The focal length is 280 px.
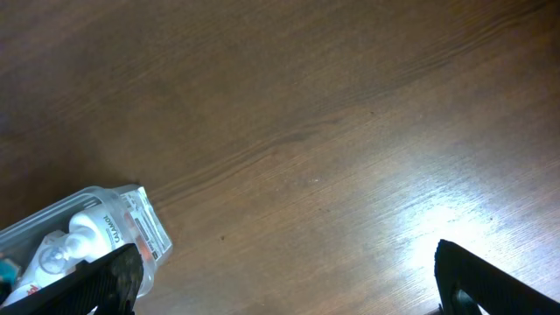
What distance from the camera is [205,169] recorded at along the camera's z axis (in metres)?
0.39

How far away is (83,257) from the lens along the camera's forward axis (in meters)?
0.29

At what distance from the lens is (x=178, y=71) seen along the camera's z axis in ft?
1.26

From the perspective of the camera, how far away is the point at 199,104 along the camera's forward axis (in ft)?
1.27

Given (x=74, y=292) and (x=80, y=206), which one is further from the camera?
(x=80, y=206)

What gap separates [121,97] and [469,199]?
0.50 meters

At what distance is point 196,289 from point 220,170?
7.00 inches

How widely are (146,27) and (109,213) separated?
0.25m

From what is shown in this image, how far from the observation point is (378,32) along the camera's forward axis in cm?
37.7

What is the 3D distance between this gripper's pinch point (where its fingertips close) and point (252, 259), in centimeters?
33.0

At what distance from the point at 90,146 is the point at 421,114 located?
1.509ft

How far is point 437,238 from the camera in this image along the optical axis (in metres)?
0.40

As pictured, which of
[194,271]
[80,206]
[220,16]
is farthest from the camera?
[194,271]

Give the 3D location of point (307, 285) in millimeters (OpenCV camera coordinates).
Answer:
(43, 185, 405)

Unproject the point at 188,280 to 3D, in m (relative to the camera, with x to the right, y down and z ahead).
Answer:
(-0.128, 0.179, 0.407)

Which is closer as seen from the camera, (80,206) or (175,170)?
(80,206)

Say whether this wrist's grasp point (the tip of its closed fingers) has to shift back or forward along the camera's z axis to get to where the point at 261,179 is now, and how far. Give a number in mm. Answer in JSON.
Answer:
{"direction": "forward", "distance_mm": 299}

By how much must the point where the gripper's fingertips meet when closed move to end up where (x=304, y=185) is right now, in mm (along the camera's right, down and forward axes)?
(37, 5, 299)

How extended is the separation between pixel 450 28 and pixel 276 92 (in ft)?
0.81

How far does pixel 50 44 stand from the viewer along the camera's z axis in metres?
0.39

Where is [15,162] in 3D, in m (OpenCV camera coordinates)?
(-0.371, 0.008, 0.398)

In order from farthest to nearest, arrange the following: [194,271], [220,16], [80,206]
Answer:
[194,271]
[220,16]
[80,206]

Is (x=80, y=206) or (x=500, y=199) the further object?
(x=500, y=199)

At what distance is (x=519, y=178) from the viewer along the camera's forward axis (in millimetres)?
389

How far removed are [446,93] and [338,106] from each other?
148 mm

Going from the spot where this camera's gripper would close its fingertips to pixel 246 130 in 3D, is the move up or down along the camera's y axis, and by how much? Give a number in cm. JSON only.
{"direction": "up", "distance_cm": 7.0}

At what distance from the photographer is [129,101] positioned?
0.39 meters
